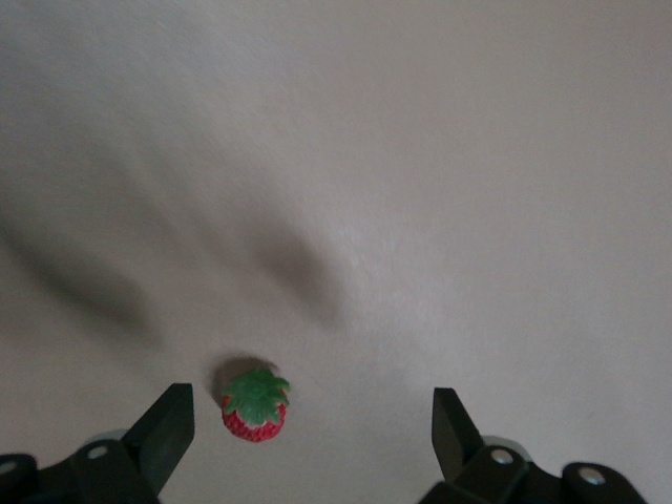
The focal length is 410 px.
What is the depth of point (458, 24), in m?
0.183
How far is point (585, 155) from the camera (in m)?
0.214
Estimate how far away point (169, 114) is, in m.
0.164
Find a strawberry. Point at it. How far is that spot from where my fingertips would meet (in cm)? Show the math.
Where the fingertips would meet: at (313, 410), depth: about 16.4 cm
Strawberry: at (255, 403), depth: about 18.3 cm
Forward = object depth - fingertip depth = 18.3 - 16.4 = 1.9 cm
Right of the fingertips: about -2.7 cm
Down from the fingertips: about 0.4 cm
Distance = sqrt(forward^2 + right^2 + down^2) = sqrt(1.9^2 + (-2.7)^2 + 0.4^2) = 3.3 cm
